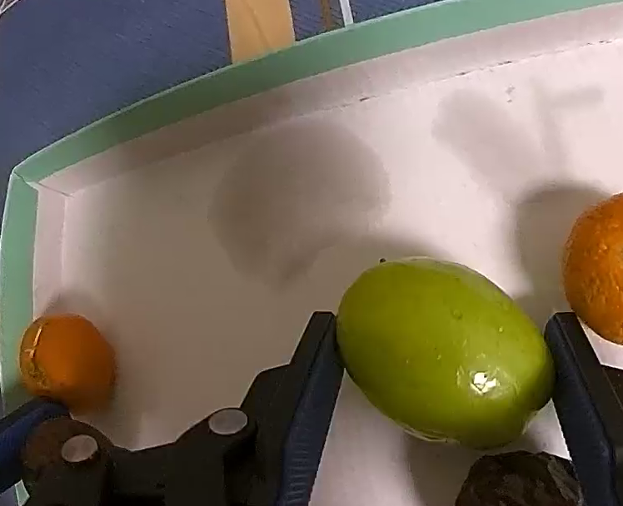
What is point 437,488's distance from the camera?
0.124m

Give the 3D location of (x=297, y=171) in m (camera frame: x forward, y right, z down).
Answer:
(0.158, -0.005, -0.025)

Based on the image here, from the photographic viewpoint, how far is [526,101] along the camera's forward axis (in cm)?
13.3

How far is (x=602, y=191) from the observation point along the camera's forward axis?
12.0 centimetres

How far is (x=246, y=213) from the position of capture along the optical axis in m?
0.162

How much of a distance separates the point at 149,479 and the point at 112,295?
11.4 cm

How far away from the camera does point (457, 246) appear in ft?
0.439

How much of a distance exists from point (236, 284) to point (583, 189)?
0.349 ft

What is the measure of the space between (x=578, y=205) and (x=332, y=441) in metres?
0.094

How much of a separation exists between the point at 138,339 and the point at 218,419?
9.6 centimetres

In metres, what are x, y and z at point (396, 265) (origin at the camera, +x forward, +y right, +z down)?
(0.111, 0.018, 0.003)

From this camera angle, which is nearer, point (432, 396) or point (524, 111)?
point (432, 396)

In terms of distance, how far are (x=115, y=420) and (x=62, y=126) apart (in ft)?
0.423

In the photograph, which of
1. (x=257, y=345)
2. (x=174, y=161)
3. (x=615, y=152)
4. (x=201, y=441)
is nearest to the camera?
(x=201, y=441)

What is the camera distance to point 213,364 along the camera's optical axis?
15.8 centimetres

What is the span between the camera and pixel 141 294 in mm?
174

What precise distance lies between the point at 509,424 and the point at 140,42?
0.199 m

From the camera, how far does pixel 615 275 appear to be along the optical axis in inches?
3.62

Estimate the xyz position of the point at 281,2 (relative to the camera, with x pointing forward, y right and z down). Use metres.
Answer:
(0.172, -0.015, -0.090)

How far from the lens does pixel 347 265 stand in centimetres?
14.6

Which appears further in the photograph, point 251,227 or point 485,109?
point 251,227

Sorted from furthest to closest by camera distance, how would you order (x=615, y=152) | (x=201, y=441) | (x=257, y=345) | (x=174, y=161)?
(x=174, y=161), (x=257, y=345), (x=615, y=152), (x=201, y=441)

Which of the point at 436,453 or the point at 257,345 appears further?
the point at 257,345
